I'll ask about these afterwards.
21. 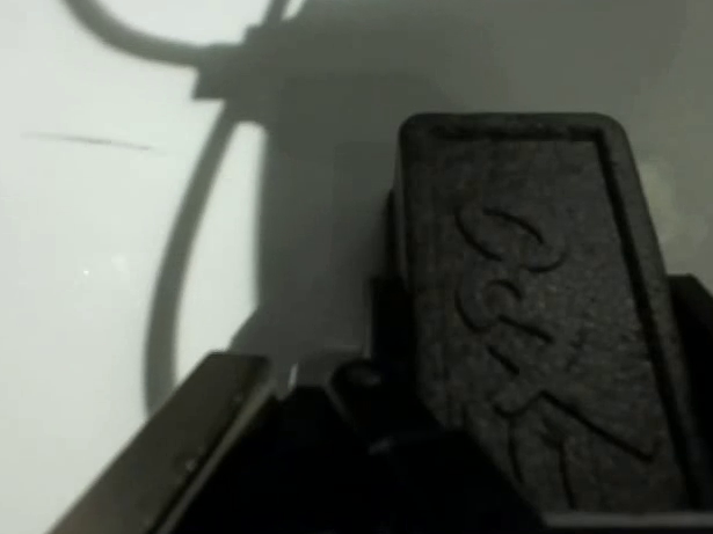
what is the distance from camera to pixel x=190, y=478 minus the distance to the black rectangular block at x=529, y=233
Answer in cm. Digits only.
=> -5.5
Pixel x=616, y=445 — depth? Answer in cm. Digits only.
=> 13.1
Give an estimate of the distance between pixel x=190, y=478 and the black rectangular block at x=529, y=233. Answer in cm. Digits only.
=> 8.1
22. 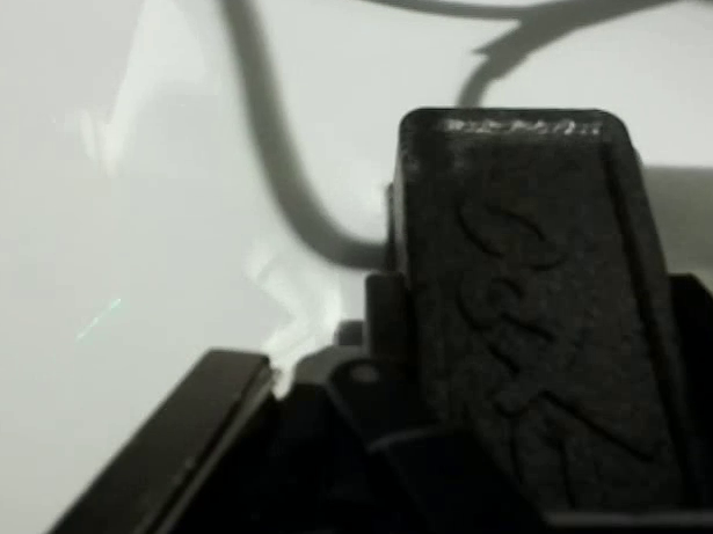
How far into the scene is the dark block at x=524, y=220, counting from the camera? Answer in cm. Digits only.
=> 15.5
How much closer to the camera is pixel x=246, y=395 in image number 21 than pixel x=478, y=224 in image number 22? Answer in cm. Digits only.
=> 3.9
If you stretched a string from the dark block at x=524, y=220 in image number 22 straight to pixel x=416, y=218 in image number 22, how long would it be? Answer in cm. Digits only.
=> 2.0
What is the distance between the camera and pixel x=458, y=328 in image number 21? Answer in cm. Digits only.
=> 14.2
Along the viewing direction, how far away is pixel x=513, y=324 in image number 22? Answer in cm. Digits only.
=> 14.2
